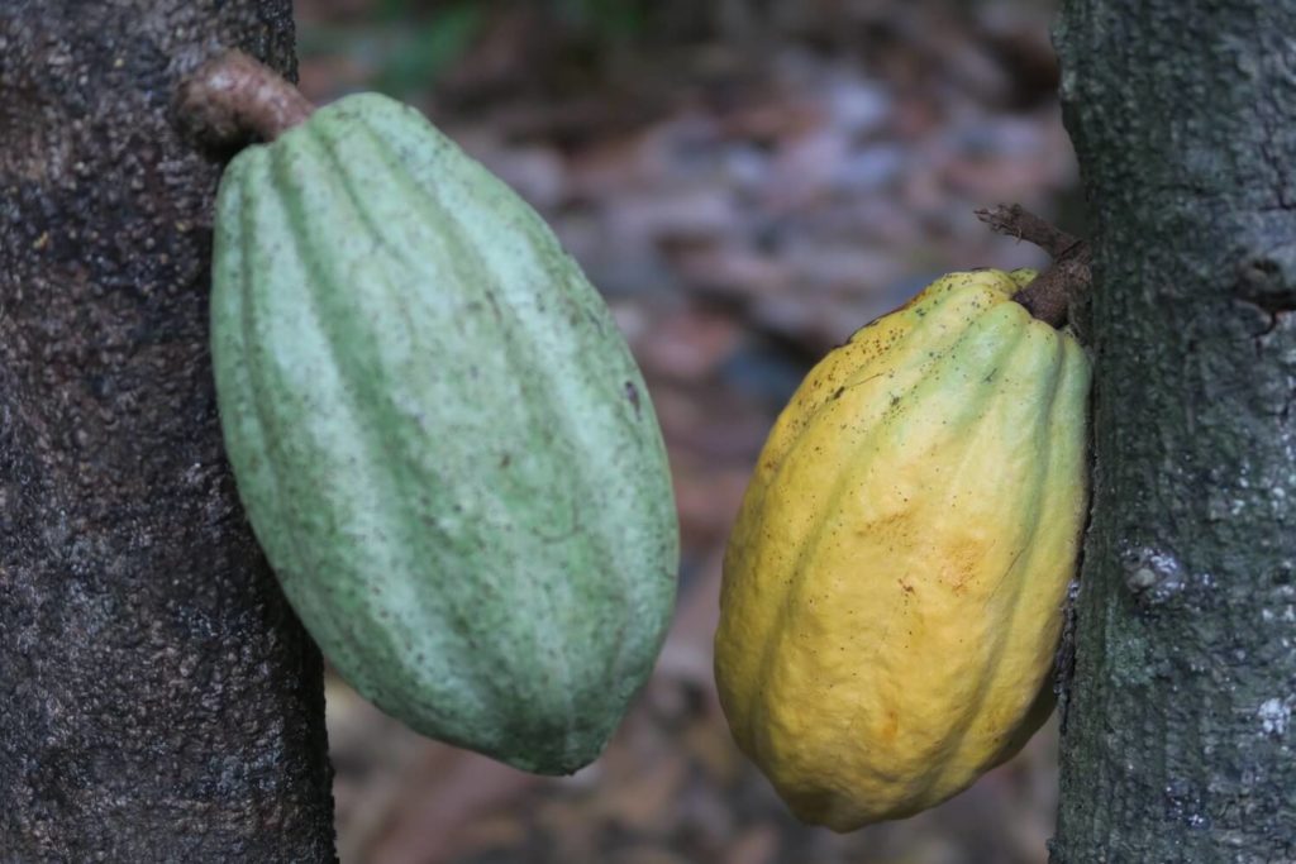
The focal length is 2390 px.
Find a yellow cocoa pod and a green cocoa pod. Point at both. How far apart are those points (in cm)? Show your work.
Yellow cocoa pod: at (906, 557), depth ≈ 64.1 cm
Green cocoa pod: at (439, 435), depth ≈ 56.2 cm
Gap in the image plane ≈ 12.3 cm
Depth gap = 64.1 − 56.2 = 7.9 cm
Distance = √(gap in the image plane² + depth gap²) = √(12.3² + 7.9²) = 14.6 cm
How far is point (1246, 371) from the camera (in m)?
0.60
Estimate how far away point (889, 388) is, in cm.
65.3
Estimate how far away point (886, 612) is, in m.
0.65
